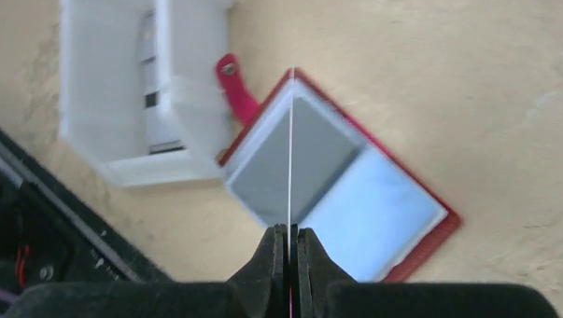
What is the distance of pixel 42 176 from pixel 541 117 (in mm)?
498

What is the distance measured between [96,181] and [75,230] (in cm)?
6.1

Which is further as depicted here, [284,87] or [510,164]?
[284,87]

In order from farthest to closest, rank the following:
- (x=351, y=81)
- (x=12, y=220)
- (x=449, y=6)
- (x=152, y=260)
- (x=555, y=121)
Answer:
1. (x=12, y=220)
2. (x=152, y=260)
3. (x=351, y=81)
4. (x=449, y=6)
5. (x=555, y=121)

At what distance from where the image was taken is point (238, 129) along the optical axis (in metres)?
0.322

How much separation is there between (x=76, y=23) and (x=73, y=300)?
35.4 centimetres

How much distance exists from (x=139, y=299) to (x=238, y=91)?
285 mm

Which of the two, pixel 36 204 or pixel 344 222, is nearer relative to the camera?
pixel 344 222

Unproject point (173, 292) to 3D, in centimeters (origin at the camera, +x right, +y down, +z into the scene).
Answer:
(-0.9, 1.1, 3.5)

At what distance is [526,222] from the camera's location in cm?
21.8

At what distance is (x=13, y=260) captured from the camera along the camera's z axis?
455 millimetres

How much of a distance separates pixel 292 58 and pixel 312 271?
0.237m

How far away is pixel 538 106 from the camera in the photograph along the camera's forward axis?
0.715ft

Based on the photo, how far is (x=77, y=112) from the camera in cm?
32.8

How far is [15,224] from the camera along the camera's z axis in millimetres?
447

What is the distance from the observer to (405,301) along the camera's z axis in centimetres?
3.3

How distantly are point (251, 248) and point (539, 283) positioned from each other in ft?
0.622

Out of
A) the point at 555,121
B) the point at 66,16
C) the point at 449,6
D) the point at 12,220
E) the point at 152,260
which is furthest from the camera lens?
the point at 12,220

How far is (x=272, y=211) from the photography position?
0.288 metres

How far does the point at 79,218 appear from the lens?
1.417ft

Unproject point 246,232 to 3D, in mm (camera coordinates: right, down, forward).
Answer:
(-27, 57, 317)

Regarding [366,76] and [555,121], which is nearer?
[555,121]

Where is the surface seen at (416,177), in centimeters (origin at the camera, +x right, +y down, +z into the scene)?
(8.5, 1.2, 25.0)
